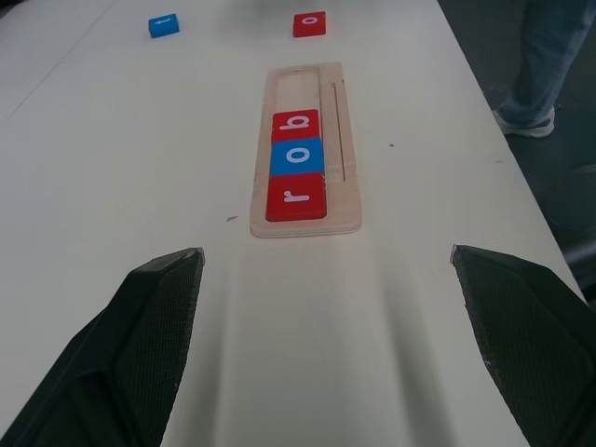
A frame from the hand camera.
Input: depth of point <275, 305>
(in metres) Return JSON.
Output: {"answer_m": 0.199}
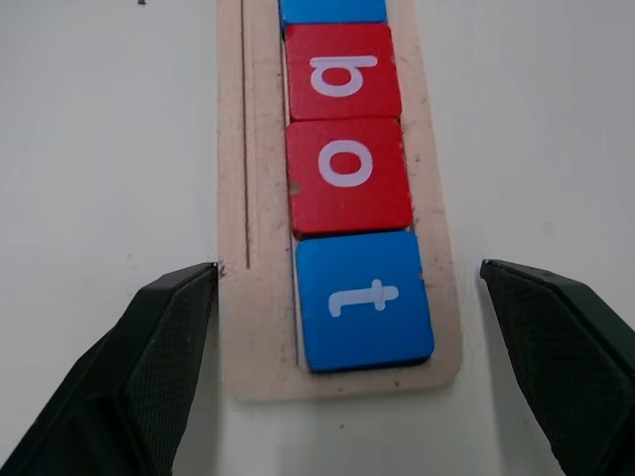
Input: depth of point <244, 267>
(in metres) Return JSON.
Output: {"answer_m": 0.099}
